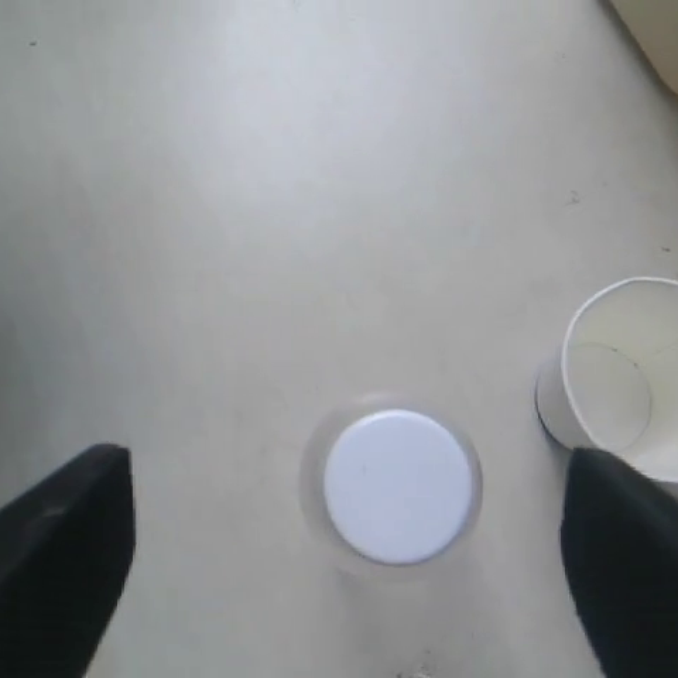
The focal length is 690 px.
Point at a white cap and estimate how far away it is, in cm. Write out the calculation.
Position in the image: (397, 485)
Edges: (343, 431), (452, 540)
Apparent span = √((452 - 343)² + (540 - 431)²) = 154 px
Actual span ≈ 3.8 cm
Distance = focal length × actual span / apparent span = 690 × 3.8 / 154 = 17.0 cm
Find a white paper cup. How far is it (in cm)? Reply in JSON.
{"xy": [664, 380], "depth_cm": 32.0}
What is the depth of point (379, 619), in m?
0.315
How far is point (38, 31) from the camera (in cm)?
39.5
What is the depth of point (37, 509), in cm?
9.1
